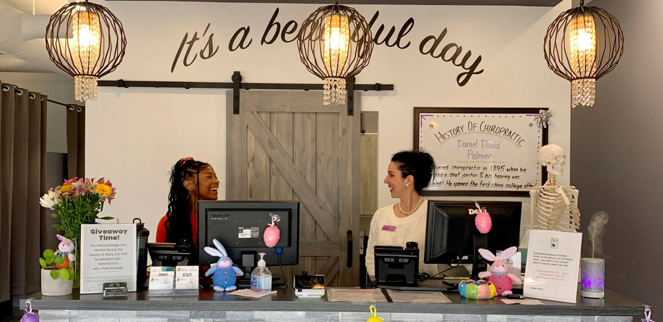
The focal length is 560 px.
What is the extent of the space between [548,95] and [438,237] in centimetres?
213

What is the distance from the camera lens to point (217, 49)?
4.50 m

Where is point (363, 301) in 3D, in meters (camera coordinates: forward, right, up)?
(2.60, 0.15, -0.65)

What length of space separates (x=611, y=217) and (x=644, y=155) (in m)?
0.81

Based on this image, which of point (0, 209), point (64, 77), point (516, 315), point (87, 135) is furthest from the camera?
point (64, 77)

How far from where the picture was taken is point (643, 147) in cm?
478

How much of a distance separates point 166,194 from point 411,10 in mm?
2458

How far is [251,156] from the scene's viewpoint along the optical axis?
4488 mm

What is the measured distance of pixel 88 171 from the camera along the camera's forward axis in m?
4.44

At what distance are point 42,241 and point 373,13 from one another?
442 cm

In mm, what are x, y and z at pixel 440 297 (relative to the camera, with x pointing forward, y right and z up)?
(2715, 526, -658)

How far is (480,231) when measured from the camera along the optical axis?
3010 millimetres

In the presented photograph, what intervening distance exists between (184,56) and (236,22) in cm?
49

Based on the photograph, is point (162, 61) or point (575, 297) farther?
point (162, 61)

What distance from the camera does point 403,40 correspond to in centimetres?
457

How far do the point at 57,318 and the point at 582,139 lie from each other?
5.19 metres

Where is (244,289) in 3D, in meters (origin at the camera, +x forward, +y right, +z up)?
(2.86, -0.44, -0.65)

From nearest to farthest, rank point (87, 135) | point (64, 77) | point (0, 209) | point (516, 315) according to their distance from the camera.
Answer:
point (516, 315) < point (87, 135) < point (0, 209) < point (64, 77)

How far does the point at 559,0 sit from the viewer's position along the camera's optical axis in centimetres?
448

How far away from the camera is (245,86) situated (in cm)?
446

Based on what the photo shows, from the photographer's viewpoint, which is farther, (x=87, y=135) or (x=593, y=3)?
(x=593, y=3)

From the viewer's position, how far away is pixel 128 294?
105 inches
